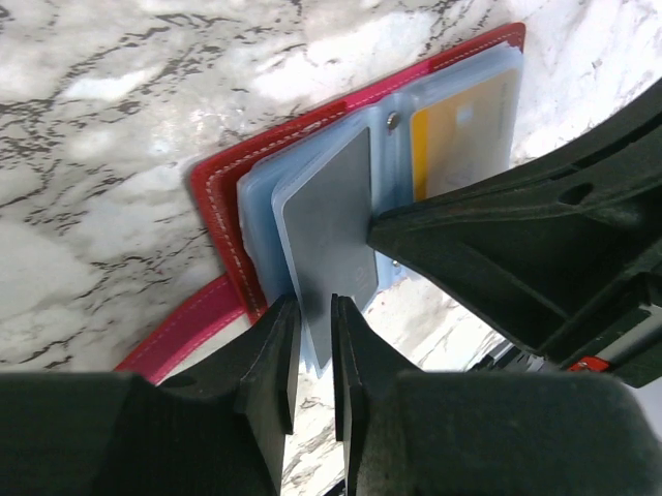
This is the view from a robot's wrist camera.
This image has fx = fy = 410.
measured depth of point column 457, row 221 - 146 millimetres
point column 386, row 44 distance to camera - 139 millimetres
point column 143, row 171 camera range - 108 millimetres
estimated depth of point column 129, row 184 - 107 millimetres
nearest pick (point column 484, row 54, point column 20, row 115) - Point column 20, row 115
